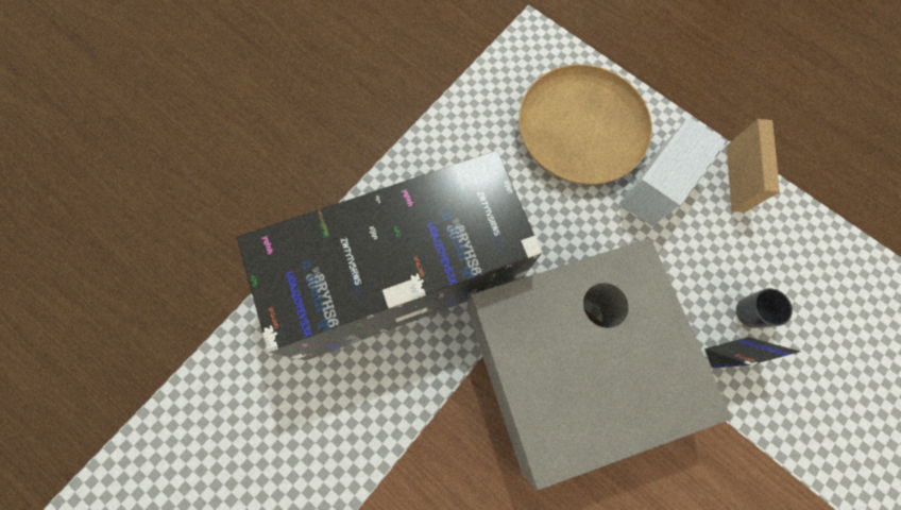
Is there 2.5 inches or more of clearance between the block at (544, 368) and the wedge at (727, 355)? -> No
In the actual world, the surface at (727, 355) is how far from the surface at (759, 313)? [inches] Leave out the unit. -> 3.0
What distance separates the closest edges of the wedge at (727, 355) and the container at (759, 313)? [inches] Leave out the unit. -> 0.4
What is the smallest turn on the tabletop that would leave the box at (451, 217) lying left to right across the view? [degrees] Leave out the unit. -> 21
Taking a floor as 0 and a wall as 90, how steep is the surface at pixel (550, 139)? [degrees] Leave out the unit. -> 0
